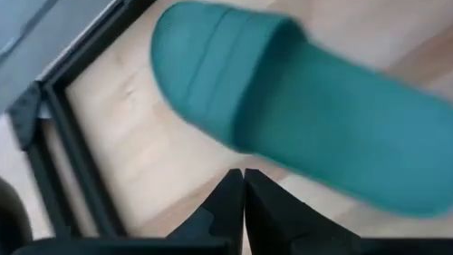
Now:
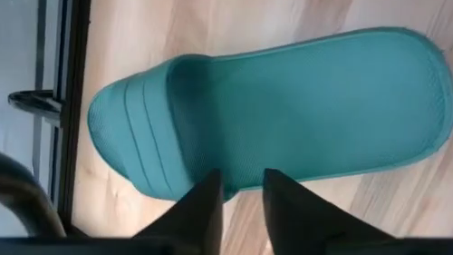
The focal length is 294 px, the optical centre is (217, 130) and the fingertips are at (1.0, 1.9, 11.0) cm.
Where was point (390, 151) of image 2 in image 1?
[392, 194]
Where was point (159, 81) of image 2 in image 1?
[262, 31]
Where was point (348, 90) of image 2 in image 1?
[397, 133]
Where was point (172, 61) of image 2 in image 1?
[282, 19]
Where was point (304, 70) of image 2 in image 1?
[376, 97]
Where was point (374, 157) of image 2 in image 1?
[377, 192]
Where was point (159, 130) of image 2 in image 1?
[233, 73]
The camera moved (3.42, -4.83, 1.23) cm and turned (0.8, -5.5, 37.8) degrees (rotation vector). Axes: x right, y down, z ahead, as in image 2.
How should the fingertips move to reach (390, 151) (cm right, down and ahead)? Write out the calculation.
Match in image 1: (392, 194)
Lens distortion: small
With the camera's turn undone = (392, 194) rotated by (-0.8, 5.5, -37.8) degrees = (435, 64)
Shift in y = 64 - 151 = -87 px
Pixels from centre = 64 - 130 = -66 px
Depth = (focal length × move down - pixels from centre × move ahead) / shift = (294 × (-4.83) - (-66) × 1.23) / (-87) = (-1420.02 - (-81.18)) / (-87) = -1338.84 / (-87) = 15.4 cm
Right of the camera = (x - centre x) × depth / focal length = (390 - 217) × 15.4 / 294 = 9.1 cm
Down from the camera = (y - centre y) × depth / focal length = (151 - 130) × 15.4 / 294 = 1.1 cm
From the fingertips = (right, down, depth) - fingertips = (9.1, 1.1, 15.4) - (1.0, 1.9, 11.0) = (8.1, -0.8, 4.4) cm
Between the fingers? no
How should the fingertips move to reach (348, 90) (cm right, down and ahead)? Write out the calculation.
Match in image 1: (397, 133)
Lens distortion: small
With the camera's turn undone = (397, 133) rotated by (-0.8, 5.5, -37.8) degrees = (398, 10)
Shift in y = 10 - 90 = -80 px
Pixels from centre = 10 - 130 = -120 px
Depth = (focal length × move down - pixels from centre × move ahead) / shift = (294 × (-4.83) - (-120) × 1.23) / (-80) = (-1420.02 - (-147.6)) / (-80) = -1272.42 / (-80) = 15.9 cm
Right of the camera = (x - centre x) × depth / focal length = (348 - 217) × 15.9 / 294 = 7.1 cm
Down from the camera = (y - centre y) × depth / focal length = (90 - 130) × 15.9 / 294 = -2.2 cm
From the fingertips = (right, down, depth) - fingertips = (7.1, -2.2, 15.9) - (1.0, 1.9, 11.0) = (6.1, -4.1, 4.9) cm
Between the fingers? no
